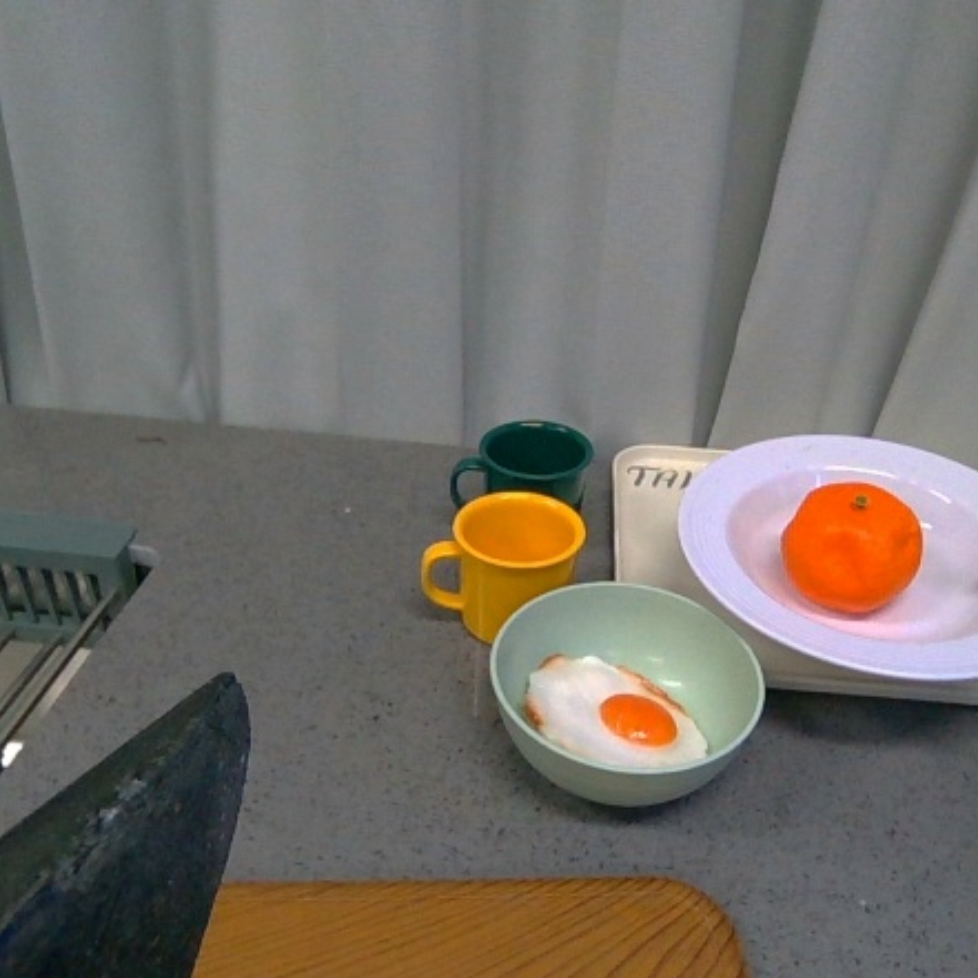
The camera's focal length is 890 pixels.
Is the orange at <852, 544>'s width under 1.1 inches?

no

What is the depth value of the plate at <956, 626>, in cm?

45.5

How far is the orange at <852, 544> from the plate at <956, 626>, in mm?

67

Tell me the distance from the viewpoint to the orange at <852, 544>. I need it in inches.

18.3

